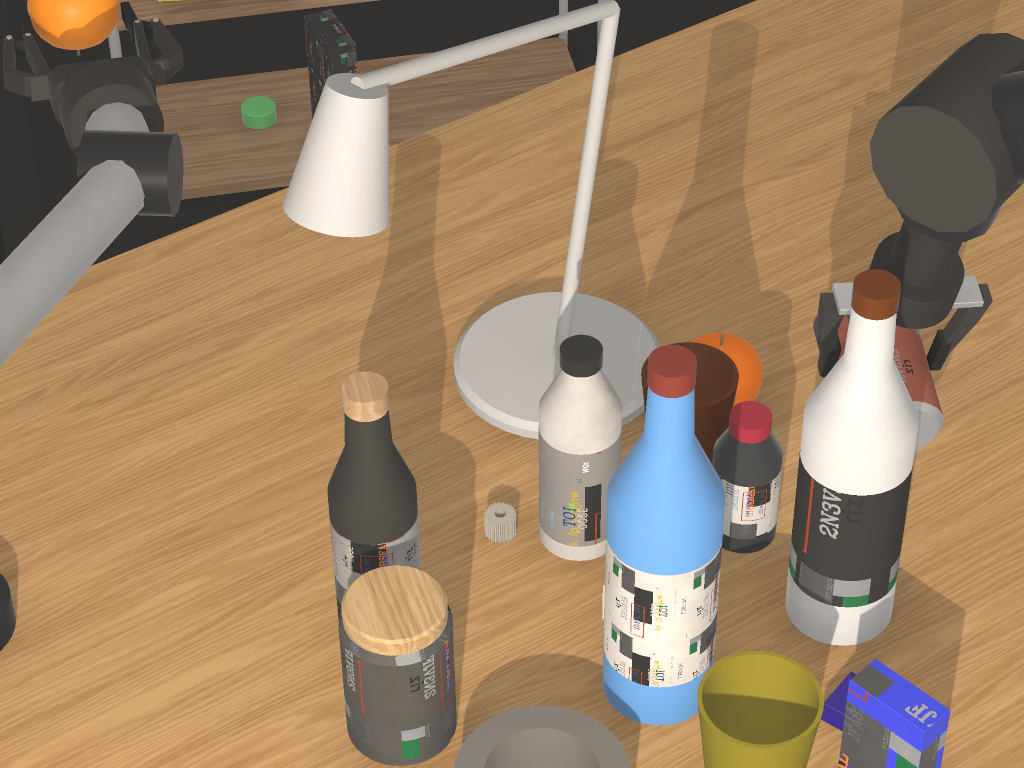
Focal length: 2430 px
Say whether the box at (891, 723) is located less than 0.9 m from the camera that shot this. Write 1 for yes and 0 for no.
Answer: 0
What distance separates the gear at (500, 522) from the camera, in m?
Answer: 1.78 m
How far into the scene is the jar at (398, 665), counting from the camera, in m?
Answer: 1.56 m
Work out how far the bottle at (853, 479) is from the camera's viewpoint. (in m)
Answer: 1.60 m
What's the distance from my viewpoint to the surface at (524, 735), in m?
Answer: 1.60 m
